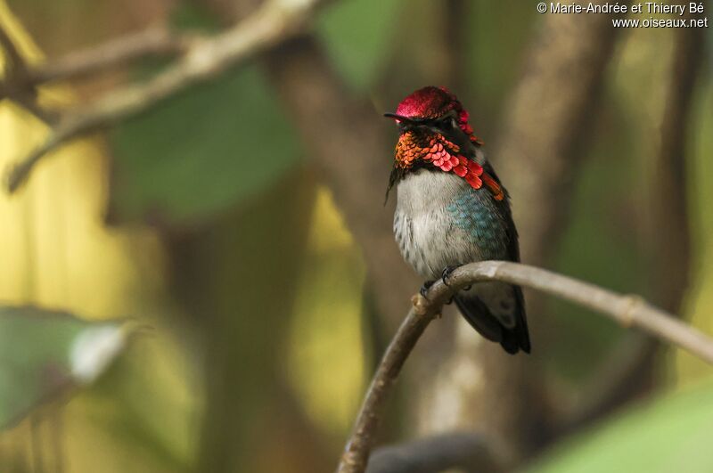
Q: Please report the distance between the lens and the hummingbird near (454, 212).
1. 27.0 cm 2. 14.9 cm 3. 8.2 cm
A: 1
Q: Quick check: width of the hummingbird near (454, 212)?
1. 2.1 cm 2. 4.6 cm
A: 1
